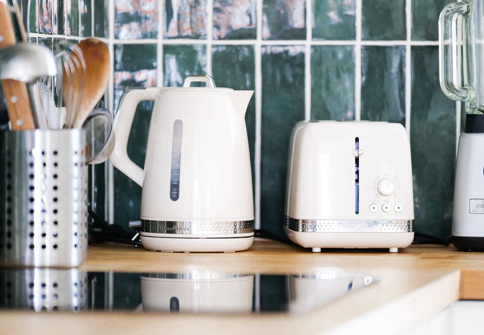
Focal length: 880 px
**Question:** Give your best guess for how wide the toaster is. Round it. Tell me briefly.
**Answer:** 0.2 metres wide.

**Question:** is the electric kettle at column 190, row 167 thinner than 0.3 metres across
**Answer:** yes

